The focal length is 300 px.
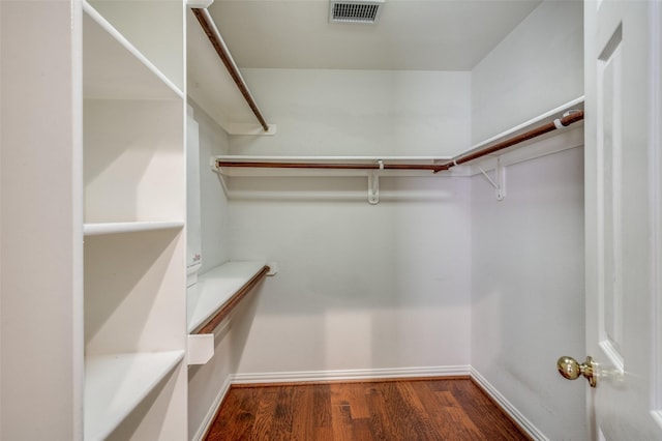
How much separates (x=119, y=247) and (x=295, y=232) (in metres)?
1.33

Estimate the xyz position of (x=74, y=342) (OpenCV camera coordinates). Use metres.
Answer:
(-0.38, 0.18, 0.44)

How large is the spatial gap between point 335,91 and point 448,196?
1106mm

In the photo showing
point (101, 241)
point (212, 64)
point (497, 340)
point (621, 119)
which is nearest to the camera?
point (621, 119)

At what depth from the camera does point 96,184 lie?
2.60 ft

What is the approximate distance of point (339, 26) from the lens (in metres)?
1.63

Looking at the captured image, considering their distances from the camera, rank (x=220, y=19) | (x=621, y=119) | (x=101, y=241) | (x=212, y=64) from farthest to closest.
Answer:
1. (x=220, y=19)
2. (x=212, y=64)
3. (x=101, y=241)
4. (x=621, y=119)

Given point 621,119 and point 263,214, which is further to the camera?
point 263,214

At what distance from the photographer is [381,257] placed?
2131 millimetres

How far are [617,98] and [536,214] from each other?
3.66 ft

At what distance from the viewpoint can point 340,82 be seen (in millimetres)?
2133

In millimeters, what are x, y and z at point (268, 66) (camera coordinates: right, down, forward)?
(-436, -1070, 2074)

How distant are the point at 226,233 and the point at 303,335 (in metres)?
0.90

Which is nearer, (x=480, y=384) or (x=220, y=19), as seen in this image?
(x=220, y=19)

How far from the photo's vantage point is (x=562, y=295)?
4.47 feet

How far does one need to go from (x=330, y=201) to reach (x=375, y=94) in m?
0.84

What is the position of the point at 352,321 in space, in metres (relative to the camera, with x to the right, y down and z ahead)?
(0.15, 0.72, 2.12)

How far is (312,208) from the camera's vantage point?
6.89 ft

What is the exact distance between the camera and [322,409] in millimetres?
1781

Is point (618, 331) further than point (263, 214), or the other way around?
point (263, 214)

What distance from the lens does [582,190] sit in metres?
1.25

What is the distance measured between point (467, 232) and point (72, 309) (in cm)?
221

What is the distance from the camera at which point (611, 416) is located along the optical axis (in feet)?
1.82
